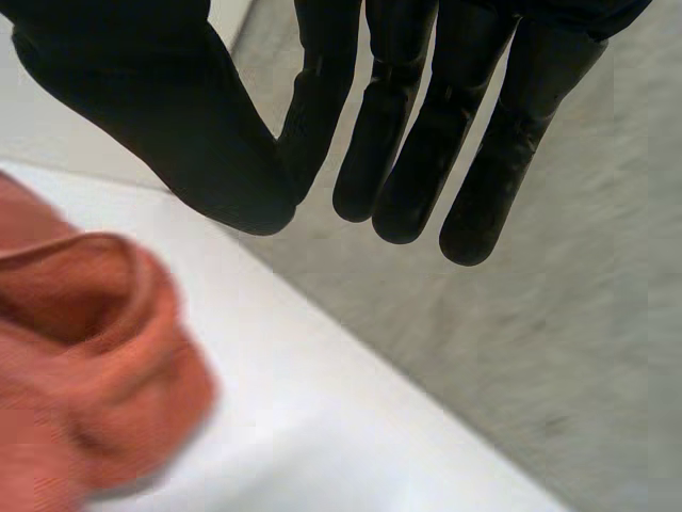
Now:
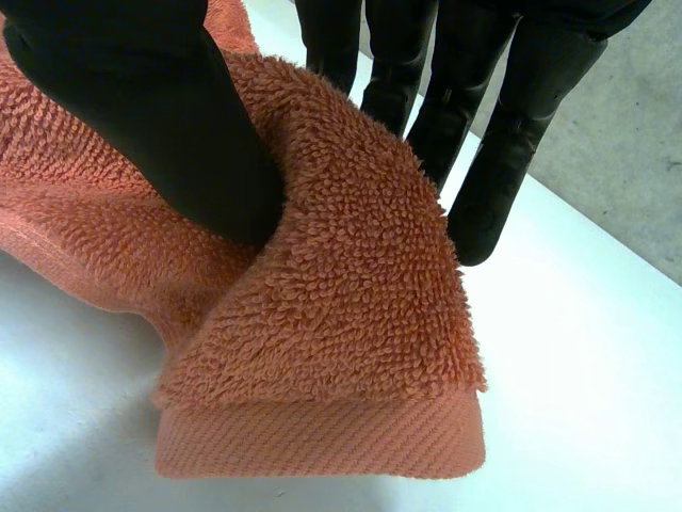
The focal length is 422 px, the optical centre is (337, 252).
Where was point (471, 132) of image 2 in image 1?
[505, 459]
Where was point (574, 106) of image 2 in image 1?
[624, 448]
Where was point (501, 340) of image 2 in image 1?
out of view
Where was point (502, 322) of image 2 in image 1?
out of view
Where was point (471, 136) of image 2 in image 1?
[507, 465]
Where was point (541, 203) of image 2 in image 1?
out of view
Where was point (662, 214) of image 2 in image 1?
out of view
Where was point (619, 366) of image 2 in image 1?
out of view
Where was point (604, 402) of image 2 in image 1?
out of view
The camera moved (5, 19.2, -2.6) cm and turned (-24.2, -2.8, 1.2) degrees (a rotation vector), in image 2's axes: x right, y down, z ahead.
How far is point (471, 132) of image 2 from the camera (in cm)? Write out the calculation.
Match in image 1: (505, 459)
Lens distortion: small
Corrected for the turn = (505, 459) rotated by (24.2, 2.8, -1.2) degrees = (513, 265)
Shift in y = 265 - 132 = 133 px
Pixels from centre = 265 - 252 = 13 px
Depth = (focal length * move down - pixels from centre * move ahead) / shift = (422 * 19.2 - 13 * (-2.6)) / 133 = (8102.4 - (-33.8)) / 133 = 8136.2 / 133 = 61.2 cm
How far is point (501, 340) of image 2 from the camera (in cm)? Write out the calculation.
Match in image 1: out of view, so can't triangulate
Depth ~ 27.7 cm
